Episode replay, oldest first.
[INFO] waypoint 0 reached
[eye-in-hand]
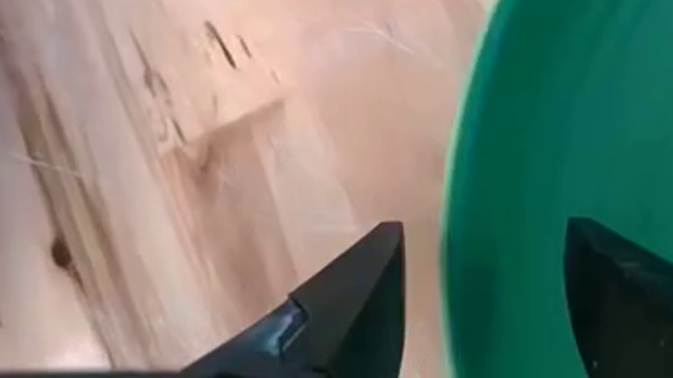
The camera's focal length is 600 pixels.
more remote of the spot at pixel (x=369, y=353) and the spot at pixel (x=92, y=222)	The spot at pixel (x=92, y=222)
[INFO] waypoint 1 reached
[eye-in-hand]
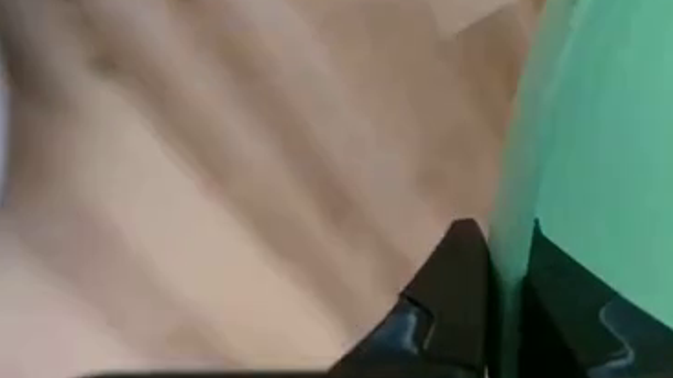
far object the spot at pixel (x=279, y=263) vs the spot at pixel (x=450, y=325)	The spot at pixel (x=279, y=263)
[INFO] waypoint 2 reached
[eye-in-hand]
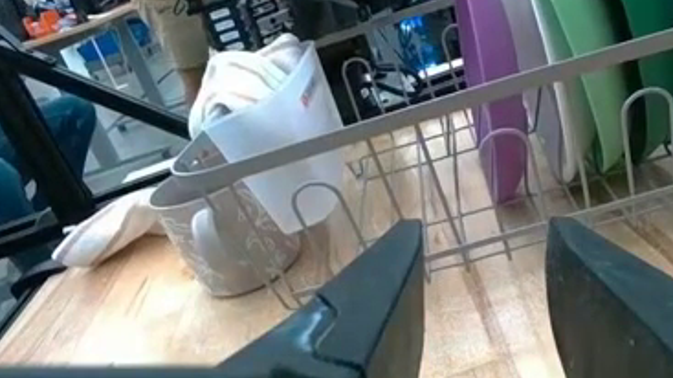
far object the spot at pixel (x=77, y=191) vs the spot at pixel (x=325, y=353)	The spot at pixel (x=77, y=191)
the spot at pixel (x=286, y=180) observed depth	384 mm
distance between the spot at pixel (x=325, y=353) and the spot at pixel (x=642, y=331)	37 mm
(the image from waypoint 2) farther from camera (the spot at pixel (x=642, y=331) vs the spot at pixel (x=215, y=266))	The spot at pixel (x=215, y=266)
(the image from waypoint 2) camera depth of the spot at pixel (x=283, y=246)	475 mm
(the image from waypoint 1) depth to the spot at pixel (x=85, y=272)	306 mm
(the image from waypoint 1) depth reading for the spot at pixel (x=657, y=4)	102 mm
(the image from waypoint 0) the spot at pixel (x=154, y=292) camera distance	172 mm
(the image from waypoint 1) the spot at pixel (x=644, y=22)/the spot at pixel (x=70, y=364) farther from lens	The spot at pixel (x=70, y=364)
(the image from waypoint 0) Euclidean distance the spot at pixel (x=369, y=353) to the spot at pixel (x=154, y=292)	112 mm
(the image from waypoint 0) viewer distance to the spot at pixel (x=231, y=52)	165 mm
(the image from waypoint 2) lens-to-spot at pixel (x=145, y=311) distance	527 mm
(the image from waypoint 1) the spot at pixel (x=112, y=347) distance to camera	326 mm
